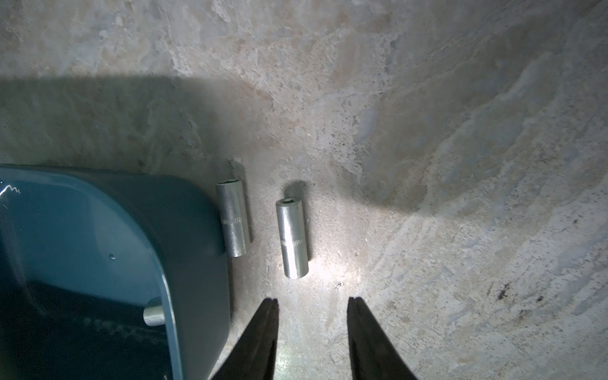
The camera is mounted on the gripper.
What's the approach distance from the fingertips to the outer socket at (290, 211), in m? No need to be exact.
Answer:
0.05 m.
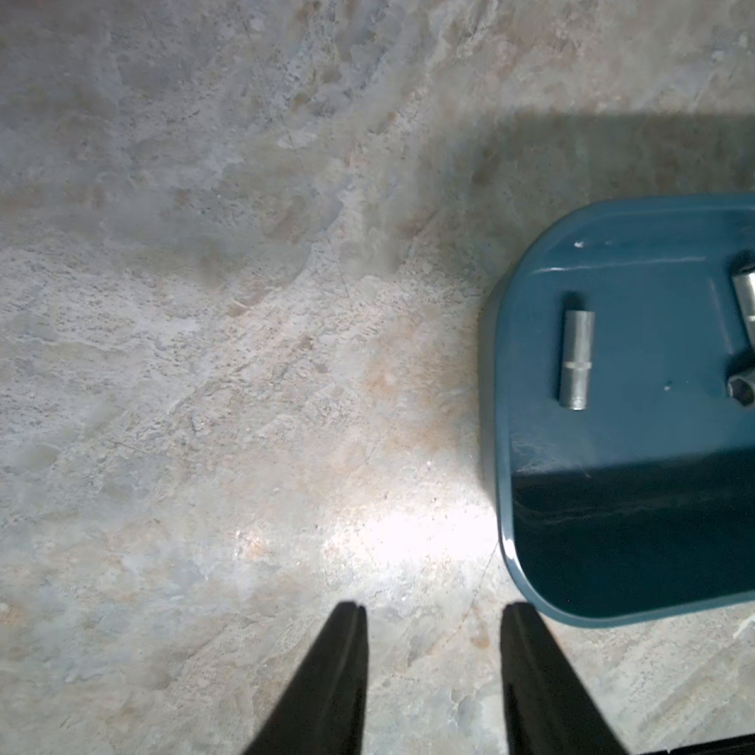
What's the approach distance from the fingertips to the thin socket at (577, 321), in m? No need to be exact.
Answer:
0.14 m.
